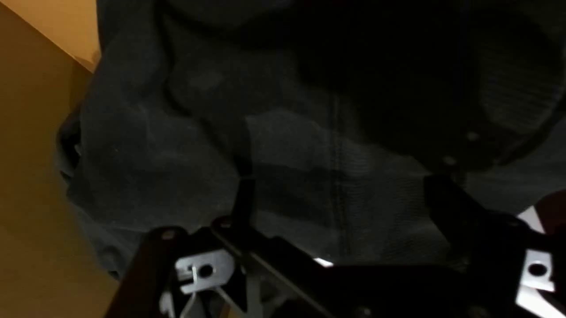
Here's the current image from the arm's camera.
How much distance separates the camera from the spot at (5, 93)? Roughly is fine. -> Depth: 13in.
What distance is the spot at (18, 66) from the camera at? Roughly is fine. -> 13in from the camera.
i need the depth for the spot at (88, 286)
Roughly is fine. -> The spot at (88, 286) sits about 13in away.
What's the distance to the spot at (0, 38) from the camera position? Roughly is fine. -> The depth is 13in.
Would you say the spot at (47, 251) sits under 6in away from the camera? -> no
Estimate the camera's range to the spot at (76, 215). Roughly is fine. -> It's 13in away.
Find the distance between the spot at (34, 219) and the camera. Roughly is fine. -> About 12in from the camera.
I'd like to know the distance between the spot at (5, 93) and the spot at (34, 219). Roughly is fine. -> Around 5in, point to point.
